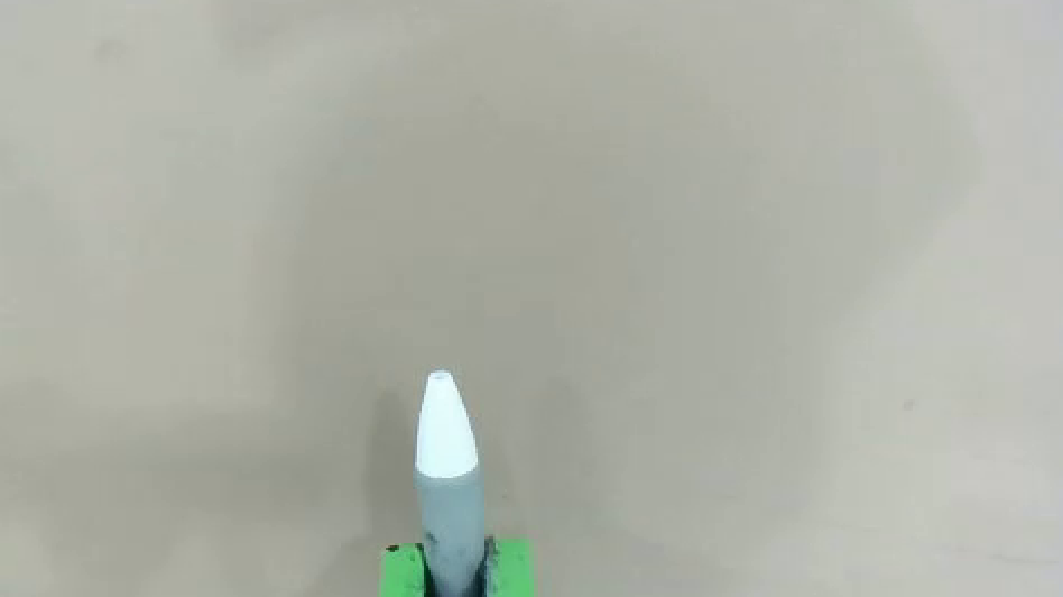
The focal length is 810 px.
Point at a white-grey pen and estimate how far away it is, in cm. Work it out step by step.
Location: (445, 449)
Opposite edges: (421, 508), (483, 499)
Size in pixels = sqrt((483 - 421)**2 + (508 - 499)**2) = 63 px
Physical size ~ 1.0 cm
Distance from the camera = focal length * physical size / size in pixels = 810 * 1.0 / 63 = 12.9 cm
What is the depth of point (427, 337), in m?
0.150
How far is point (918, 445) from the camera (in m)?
0.164
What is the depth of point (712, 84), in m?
0.125
